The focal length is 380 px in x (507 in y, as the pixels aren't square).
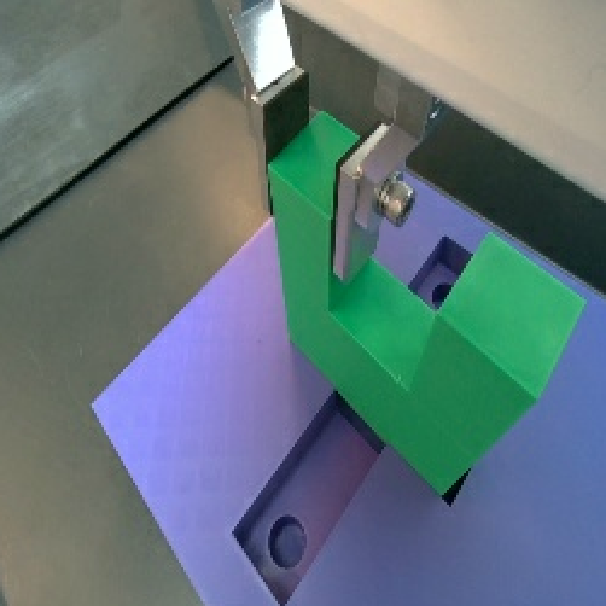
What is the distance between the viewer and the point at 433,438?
15.1 centimetres

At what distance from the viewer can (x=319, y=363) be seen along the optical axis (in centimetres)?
20.1

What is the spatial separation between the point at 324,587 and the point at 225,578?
4.4cm

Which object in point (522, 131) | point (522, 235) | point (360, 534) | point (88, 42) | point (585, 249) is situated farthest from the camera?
point (88, 42)

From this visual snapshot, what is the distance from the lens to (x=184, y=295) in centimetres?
30.6

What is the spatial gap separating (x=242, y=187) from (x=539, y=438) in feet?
0.915

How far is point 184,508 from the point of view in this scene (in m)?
0.180

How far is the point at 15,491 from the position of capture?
9.58 inches

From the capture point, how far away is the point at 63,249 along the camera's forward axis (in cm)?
33.8

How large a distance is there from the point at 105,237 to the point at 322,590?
0.296 m

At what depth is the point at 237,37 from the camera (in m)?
0.118

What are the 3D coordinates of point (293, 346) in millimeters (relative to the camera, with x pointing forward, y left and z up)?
(216, 6, -19)

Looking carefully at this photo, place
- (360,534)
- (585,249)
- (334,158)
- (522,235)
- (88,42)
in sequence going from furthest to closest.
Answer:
(88,42) > (522,235) > (585,249) > (360,534) > (334,158)

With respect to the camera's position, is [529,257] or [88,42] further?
[88,42]

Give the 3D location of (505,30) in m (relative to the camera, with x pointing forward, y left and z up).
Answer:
(0.061, -0.033, 0.033)

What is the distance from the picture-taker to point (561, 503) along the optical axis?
171 millimetres

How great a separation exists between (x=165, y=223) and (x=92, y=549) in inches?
8.12

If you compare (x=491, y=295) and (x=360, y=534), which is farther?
(x=360, y=534)

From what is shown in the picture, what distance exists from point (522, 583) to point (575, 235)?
8.13 inches

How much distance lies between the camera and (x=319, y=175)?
5.32 inches

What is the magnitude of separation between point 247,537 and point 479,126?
0.280 m

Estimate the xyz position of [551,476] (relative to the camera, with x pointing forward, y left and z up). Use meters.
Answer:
(0.176, -0.116, -0.061)

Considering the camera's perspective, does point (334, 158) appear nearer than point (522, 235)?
Yes
